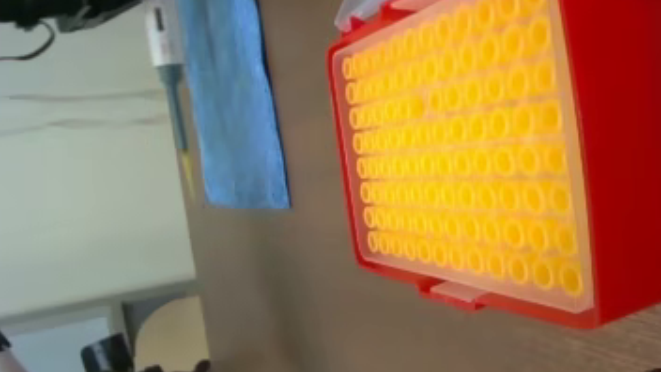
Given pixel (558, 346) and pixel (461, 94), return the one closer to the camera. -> From the camera's viewpoint, the closer of pixel (558, 346) and pixel (461, 94) is pixel (461, 94).
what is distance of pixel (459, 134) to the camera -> Pixel (459, 134) has a depth from the camera of 168 mm.
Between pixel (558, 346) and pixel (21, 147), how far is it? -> The 3D distance between pixel (21, 147) and pixel (558, 346) comes to 1657 mm.
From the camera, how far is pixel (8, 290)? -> Pixel (8, 290) appears at a camera distance of 1582 mm.
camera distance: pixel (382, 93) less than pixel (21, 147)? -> yes
